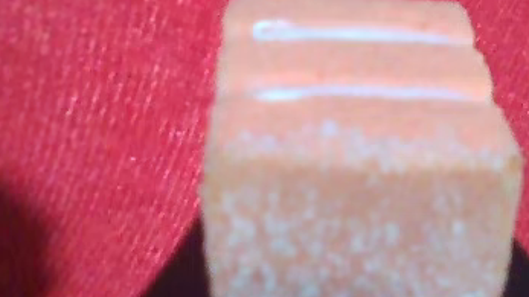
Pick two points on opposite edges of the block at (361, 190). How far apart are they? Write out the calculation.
Physical span ≈ 2.7 cm
Opposite edges: (200, 190), (520, 190)
Span in pixels = 520 − 200 = 320 px
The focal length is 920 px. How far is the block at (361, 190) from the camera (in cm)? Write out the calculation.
Distance = focal length × physical span / span in pixels = 920 × 2.7 / 320 = 7.8 cm
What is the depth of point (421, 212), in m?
0.08
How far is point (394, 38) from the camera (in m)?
0.10
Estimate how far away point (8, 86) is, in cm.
21.5
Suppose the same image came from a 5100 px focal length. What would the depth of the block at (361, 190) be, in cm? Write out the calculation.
Distance = focal length × physical span / span in pixels = 5100 × 2.7 / 320 = 43.0 cm
